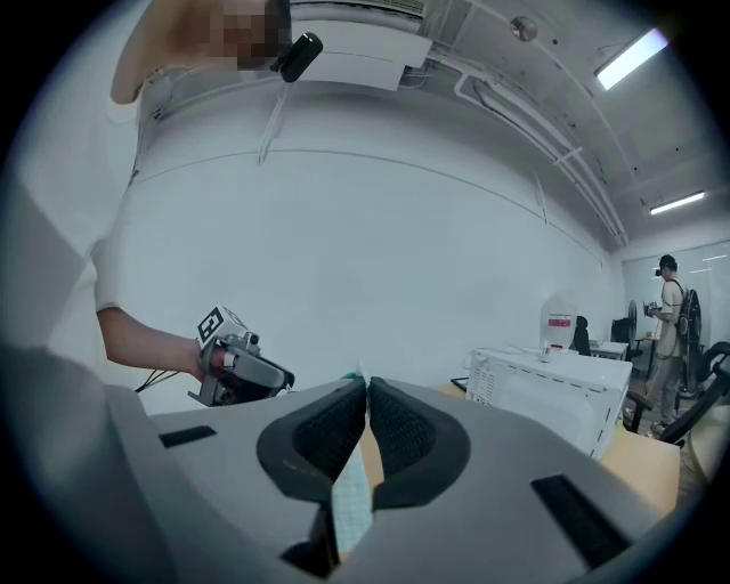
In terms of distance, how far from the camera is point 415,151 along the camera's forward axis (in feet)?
3.422

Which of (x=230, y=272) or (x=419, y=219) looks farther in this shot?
(x=419, y=219)

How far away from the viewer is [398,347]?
2.971 feet

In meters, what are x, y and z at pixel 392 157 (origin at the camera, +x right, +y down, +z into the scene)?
(0.170, -0.929, 1.005)

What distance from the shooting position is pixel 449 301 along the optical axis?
3.195ft

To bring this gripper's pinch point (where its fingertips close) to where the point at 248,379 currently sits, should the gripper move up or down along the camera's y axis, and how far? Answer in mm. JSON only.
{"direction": "down", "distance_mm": 68}

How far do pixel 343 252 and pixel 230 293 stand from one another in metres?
0.664

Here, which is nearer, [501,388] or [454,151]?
[501,388]

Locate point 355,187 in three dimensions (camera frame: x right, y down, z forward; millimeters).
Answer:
(-79, -635, 946)

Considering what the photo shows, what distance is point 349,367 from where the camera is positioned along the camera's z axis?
2.819 feet

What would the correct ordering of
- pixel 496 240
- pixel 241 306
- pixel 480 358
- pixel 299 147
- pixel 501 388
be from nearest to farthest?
1. pixel 501 388
2. pixel 480 358
3. pixel 241 306
4. pixel 299 147
5. pixel 496 240

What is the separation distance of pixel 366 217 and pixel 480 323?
3.207 feet

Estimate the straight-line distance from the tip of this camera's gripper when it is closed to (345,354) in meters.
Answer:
0.810

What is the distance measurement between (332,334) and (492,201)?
1.533 m

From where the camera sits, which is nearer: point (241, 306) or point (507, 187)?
point (241, 306)

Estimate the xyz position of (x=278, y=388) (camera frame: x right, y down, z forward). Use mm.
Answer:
(-124, 133, 205)

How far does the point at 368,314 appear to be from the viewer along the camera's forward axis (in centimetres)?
89.7

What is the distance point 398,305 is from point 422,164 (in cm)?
101.4

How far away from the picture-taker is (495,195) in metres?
1.127

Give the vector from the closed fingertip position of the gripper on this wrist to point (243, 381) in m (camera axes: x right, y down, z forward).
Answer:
(-0.196, 0.092, 0.119)

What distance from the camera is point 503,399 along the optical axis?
35.2 centimetres

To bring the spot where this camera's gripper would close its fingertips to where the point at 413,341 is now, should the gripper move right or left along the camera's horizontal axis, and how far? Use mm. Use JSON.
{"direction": "right", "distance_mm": 258}

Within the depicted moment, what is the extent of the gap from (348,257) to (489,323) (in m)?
1.012

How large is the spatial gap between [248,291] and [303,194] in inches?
24.94

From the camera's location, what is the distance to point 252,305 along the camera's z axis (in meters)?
0.808

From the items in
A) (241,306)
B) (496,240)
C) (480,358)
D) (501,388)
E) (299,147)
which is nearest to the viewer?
(501,388)

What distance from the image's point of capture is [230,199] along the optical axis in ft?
2.699
